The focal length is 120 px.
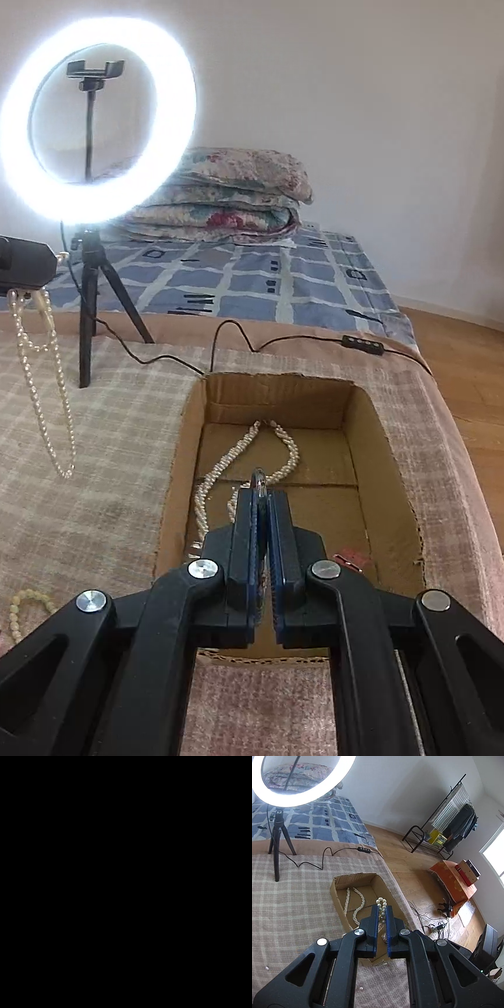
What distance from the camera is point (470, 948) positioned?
1.075m

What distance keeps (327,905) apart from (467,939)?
1.738m

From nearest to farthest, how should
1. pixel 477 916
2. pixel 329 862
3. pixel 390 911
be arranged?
pixel 390 911 → pixel 329 862 → pixel 477 916

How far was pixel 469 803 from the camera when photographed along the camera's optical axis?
1351 millimetres

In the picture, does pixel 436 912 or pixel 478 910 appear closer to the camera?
pixel 436 912

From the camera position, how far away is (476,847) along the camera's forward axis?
2188 mm

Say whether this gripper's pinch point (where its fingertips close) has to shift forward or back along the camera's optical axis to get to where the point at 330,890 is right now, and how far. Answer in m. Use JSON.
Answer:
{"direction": "forward", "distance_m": 0.204}

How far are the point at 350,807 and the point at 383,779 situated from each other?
0.699 metres

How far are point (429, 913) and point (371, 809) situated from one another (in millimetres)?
1522

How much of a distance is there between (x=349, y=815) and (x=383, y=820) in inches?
40.24

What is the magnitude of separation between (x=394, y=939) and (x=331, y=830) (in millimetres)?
678

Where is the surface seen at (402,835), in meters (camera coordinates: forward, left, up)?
(2.104, -0.448, 0.872)

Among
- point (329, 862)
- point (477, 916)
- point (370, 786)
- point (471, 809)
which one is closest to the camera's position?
point (329, 862)

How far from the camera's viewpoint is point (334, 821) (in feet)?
2.193

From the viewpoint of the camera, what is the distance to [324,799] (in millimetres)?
756

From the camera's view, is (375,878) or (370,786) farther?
(370,786)

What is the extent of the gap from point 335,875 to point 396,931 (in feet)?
1.191

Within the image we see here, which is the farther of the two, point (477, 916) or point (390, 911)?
point (477, 916)

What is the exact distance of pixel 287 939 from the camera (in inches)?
7.94

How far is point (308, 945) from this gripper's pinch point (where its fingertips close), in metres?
0.231

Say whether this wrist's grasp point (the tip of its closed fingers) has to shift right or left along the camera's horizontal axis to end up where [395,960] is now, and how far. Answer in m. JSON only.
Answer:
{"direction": "right", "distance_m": 0.050}

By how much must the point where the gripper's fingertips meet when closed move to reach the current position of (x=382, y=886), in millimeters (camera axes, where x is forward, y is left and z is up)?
(275, -13, 14)

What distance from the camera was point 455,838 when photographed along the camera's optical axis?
1748 mm

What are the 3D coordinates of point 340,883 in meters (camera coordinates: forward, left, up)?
(0.353, 0.113, -0.004)

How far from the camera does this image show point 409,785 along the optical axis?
1274 millimetres

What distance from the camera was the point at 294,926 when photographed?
232 millimetres

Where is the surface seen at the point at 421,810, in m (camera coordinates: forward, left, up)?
(1.741, -0.768, 1.268)
